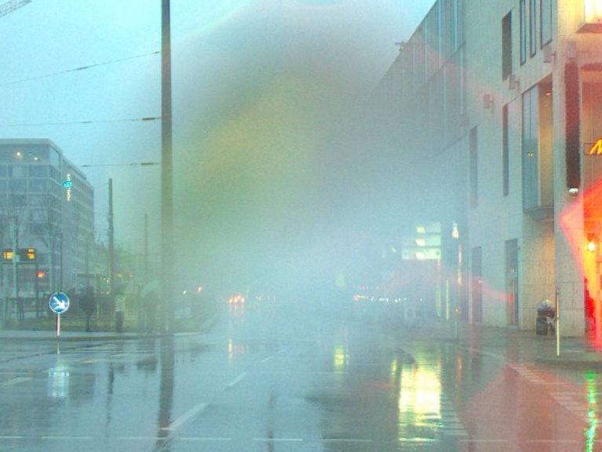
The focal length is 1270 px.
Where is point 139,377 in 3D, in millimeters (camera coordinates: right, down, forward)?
(-5018, 4493, 39425)

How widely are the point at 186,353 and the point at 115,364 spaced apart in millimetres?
13211

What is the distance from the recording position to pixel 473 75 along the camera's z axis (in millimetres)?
61346

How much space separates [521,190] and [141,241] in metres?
18.2

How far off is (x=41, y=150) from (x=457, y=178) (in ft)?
75.4

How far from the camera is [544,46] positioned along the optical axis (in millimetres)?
45534

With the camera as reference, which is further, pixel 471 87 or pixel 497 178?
pixel 471 87

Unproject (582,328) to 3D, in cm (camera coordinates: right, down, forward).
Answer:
(1002, 347, 4491)

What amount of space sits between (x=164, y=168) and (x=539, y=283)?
52.1 ft

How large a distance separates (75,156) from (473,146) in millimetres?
27347

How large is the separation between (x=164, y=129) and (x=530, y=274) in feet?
52.0

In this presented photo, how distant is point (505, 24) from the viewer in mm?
55247

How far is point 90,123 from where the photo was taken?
151 feet

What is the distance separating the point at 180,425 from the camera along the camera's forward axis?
559 inches

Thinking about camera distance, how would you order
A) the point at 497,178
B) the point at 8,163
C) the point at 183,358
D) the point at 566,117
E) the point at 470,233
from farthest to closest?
1. the point at 470,233
2. the point at 497,178
3. the point at 183,358
4. the point at 566,117
5. the point at 8,163

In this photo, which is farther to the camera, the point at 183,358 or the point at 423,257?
the point at 423,257

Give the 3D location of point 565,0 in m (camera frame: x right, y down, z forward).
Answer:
(2.32, -1.88, 11.19)

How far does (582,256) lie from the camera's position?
4503cm

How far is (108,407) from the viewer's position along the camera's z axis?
129ft

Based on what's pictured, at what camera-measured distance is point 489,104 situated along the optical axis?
56.4 metres

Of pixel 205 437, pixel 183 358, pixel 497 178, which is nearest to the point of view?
pixel 205 437

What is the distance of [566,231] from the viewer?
148 feet
